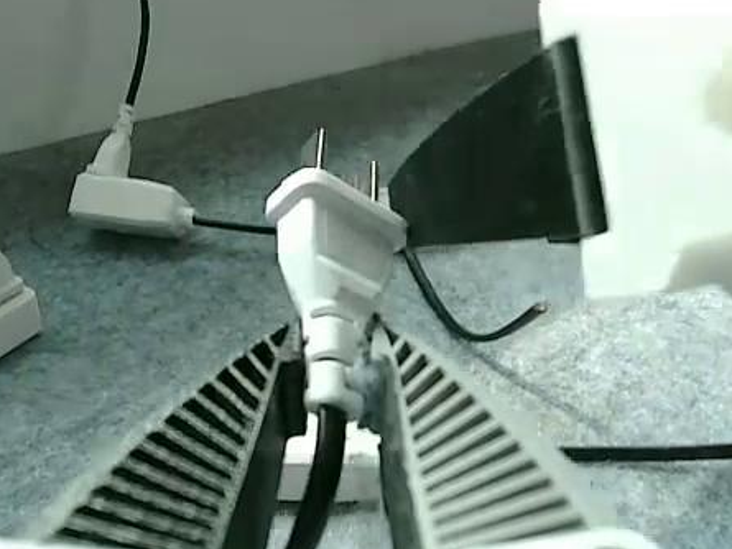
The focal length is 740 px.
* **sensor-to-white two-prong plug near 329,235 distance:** 12.9 centimeters
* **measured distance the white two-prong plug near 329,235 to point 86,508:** 6.1 centimeters
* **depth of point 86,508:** 8.3 centimeters
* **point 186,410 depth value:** 10.1 centimeters
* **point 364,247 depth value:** 13.2 centimeters
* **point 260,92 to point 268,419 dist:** 42.6 centimeters
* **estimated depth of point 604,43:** 8.4 centimeters
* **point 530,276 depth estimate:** 34.3 centimeters
